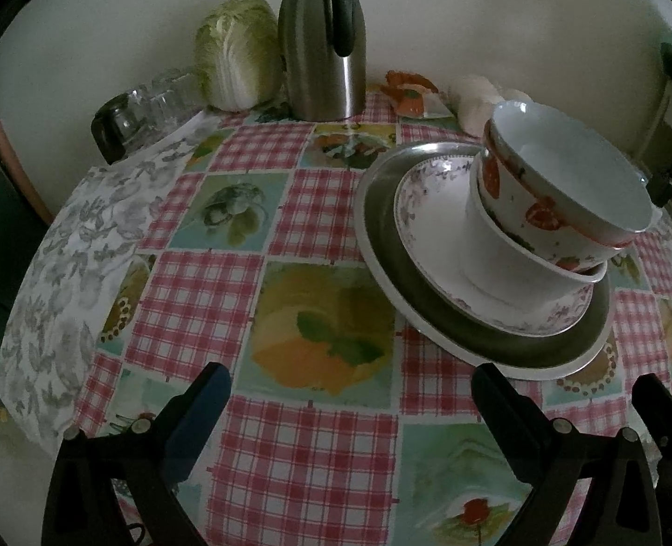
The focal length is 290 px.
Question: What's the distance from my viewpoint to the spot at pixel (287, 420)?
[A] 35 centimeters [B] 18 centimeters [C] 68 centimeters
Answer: [B]

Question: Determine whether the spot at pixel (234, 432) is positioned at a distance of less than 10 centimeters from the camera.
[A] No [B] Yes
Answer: [A]

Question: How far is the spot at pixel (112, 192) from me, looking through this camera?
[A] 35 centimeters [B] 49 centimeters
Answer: [A]

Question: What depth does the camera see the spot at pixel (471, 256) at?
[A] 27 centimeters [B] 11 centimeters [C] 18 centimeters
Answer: [C]

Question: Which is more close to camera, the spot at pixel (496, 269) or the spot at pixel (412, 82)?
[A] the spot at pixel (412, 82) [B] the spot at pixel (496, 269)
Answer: [B]

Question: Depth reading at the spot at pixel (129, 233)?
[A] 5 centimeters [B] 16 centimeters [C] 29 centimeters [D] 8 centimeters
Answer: [C]

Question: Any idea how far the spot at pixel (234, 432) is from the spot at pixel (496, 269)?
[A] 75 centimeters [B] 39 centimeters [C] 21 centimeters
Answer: [C]

